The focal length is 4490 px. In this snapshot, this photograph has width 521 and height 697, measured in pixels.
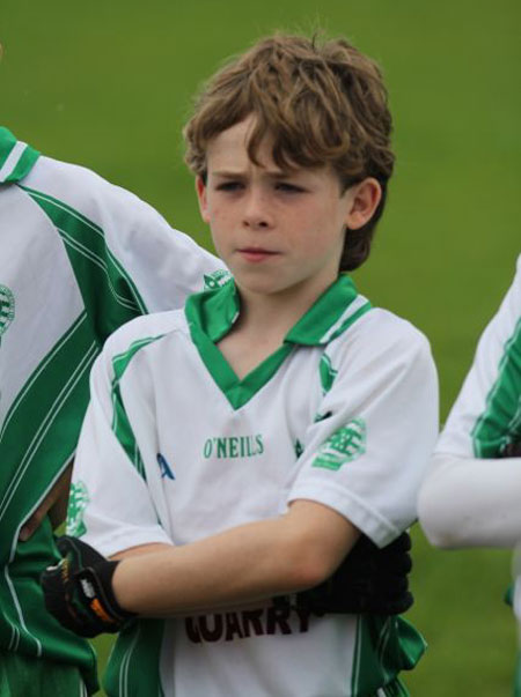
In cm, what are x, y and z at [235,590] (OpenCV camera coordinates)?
(-4, 40, 734)

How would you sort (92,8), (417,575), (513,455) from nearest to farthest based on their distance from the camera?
1. (513,455)
2. (417,575)
3. (92,8)

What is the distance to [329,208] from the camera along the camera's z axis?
783 centimetres

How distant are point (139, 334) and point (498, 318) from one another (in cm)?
91

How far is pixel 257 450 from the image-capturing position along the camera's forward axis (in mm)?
7633

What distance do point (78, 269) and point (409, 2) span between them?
31968mm

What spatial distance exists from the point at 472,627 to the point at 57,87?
2208 cm

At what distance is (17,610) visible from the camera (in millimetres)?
9148

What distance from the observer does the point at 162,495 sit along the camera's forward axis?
25.4ft

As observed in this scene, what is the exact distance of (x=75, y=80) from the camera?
3716 centimetres

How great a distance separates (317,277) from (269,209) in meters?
0.26

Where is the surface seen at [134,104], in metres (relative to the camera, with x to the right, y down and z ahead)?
(-1.02, -1.98, 36.44)

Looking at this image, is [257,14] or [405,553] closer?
[405,553]

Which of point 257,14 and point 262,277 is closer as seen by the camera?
point 262,277

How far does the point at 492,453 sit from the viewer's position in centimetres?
717

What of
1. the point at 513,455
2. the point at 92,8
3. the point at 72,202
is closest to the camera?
the point at 513,455

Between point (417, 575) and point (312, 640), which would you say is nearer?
point (312, 640)

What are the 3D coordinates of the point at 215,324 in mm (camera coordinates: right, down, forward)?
(-79, -43, 7992)

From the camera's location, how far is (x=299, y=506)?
7414 mm

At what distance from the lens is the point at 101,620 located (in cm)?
757

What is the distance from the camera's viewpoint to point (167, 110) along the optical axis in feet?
118

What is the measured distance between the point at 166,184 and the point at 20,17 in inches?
305

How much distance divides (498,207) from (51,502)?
70.5ft
